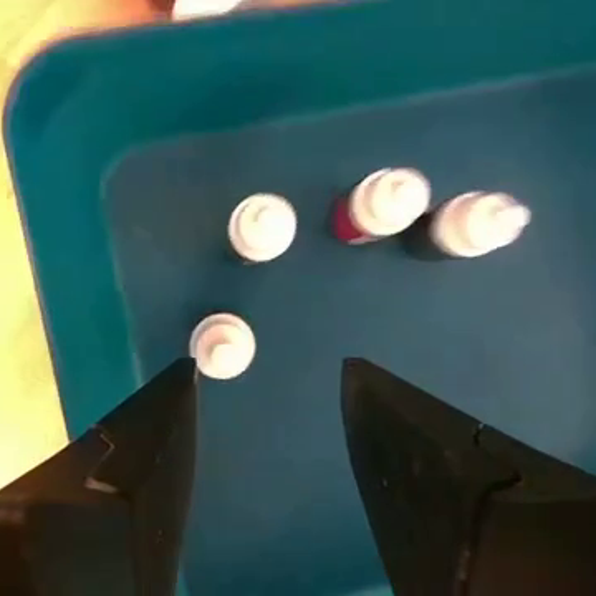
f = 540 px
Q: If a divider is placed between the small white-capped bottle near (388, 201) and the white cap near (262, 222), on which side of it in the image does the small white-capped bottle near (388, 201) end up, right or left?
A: right
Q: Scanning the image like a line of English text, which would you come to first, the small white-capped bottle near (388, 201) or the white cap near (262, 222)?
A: the white cap
